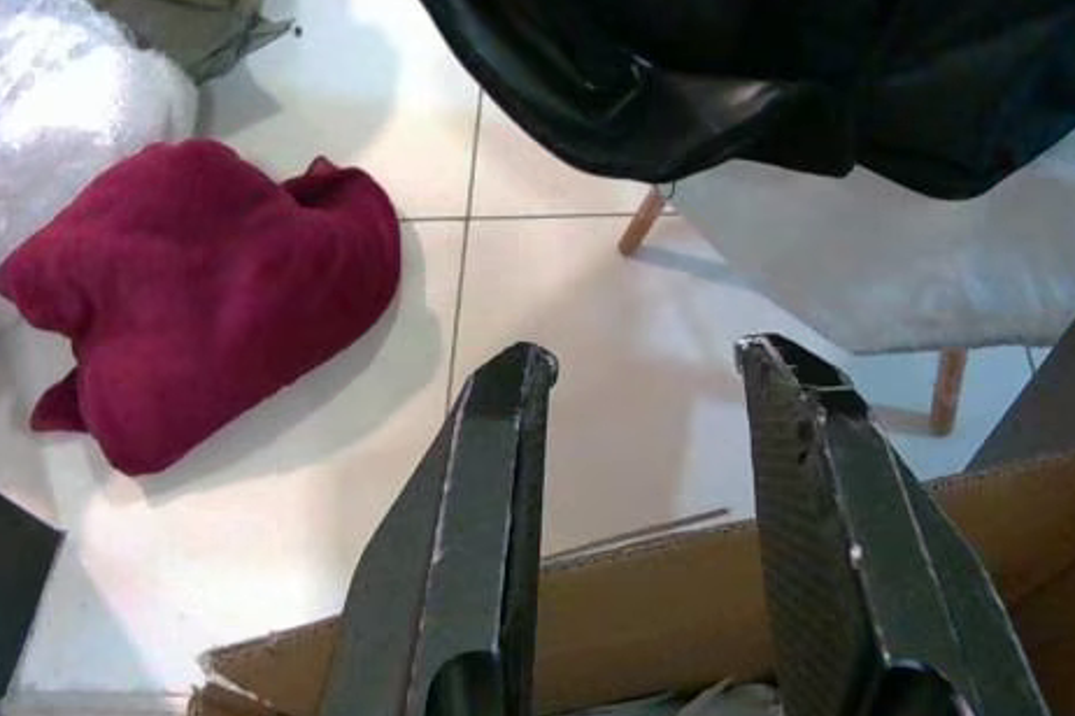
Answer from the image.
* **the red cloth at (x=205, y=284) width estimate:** 33 cm
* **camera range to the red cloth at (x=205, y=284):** 83 cm
